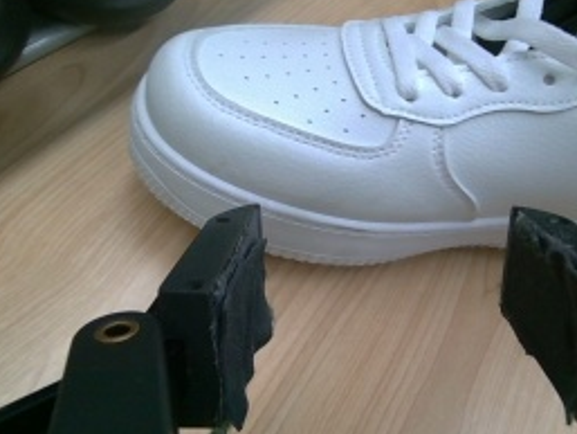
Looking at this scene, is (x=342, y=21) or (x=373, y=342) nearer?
(x=373, y=342)

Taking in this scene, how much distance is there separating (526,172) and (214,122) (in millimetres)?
113

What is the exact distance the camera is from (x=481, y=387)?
20.2 centimetres

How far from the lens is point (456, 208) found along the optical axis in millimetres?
182

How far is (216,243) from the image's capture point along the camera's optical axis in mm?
87

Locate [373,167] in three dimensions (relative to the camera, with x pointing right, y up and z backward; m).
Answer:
(0.030, 0.017, -0.170)

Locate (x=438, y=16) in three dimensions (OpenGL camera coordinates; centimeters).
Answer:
(5.9, 7.7, -18.7)

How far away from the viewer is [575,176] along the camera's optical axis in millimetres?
169

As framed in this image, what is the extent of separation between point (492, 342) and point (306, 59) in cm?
14.9

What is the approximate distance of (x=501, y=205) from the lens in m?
0.181

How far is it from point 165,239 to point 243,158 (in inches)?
2.27

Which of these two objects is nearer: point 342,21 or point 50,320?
point 50,320

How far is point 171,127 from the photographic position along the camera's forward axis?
6.96 inches

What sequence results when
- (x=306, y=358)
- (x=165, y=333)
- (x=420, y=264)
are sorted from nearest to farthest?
(x=165, y=333) < (x=306, y=358) < (x=420, y=264)

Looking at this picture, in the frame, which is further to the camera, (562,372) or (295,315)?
(295,315)

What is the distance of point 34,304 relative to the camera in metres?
0.182

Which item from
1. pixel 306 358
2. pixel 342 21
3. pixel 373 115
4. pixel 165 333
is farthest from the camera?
pixel 342 21

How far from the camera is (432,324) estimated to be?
0.213 m

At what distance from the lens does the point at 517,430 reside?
19.5 centimetres

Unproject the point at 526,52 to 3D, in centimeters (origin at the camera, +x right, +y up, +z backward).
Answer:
(8.4, 5.8, -16.6)

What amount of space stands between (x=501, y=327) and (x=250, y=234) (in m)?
0.172

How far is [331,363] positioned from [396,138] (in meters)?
0.092

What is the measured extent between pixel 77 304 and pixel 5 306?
23mm
